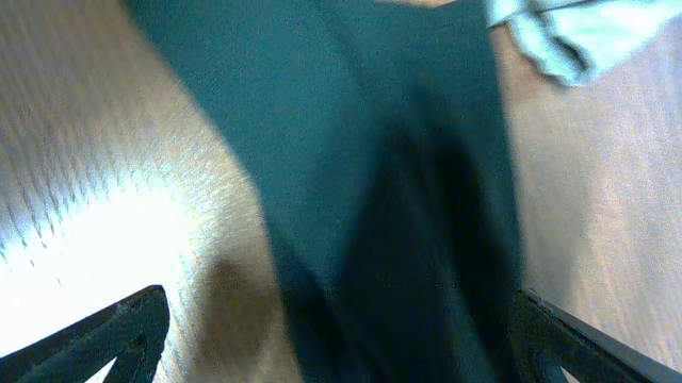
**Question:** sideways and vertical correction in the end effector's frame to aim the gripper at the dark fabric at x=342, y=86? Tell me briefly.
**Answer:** It's 0.002 metres to the right and 0.050 metres up.

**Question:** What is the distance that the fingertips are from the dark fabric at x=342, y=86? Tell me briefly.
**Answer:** Distance is 0.097 metres.

